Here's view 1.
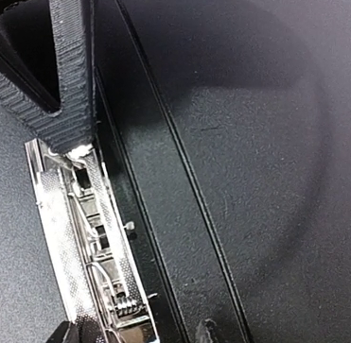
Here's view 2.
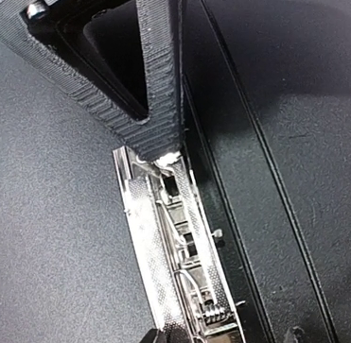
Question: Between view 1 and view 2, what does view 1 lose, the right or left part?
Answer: Left

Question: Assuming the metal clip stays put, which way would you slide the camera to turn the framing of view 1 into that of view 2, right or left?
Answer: Left

